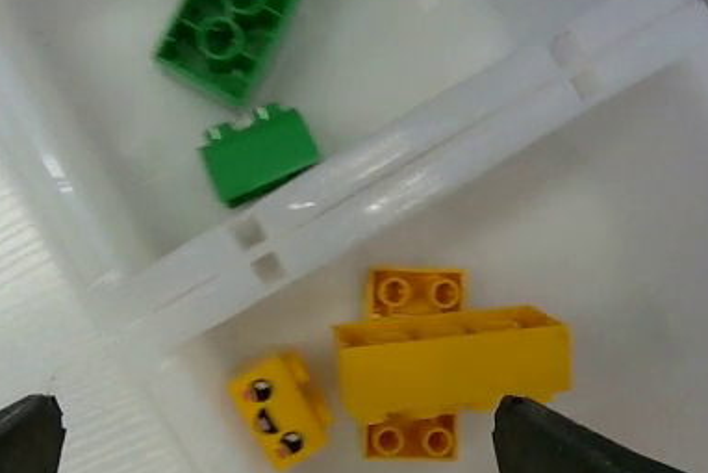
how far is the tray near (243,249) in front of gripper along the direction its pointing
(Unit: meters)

Roughly 0.048 meters ahead of the tips.

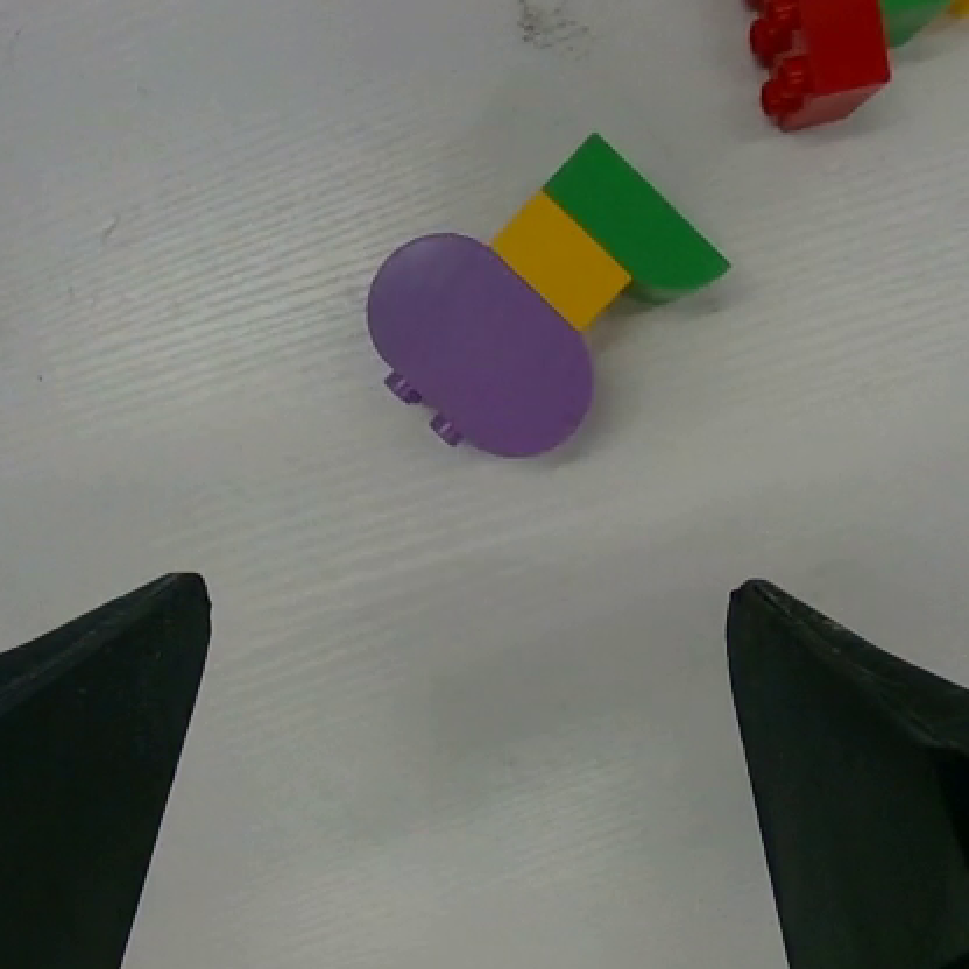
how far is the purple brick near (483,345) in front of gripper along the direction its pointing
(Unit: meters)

Roughly 0.089 meters ahead of the tips.

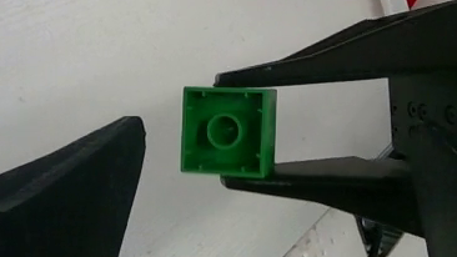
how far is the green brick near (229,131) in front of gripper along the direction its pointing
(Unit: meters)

Roughly 0.019 meters ahead of the tips.

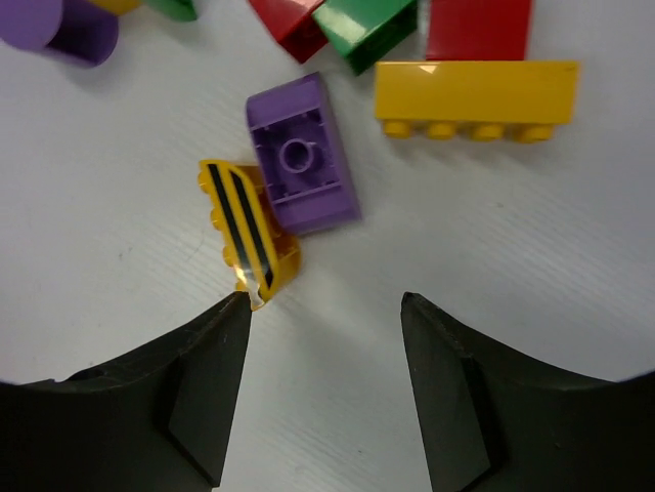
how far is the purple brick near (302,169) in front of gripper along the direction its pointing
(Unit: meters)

Roughly 0.042 meters ahead of the tips.

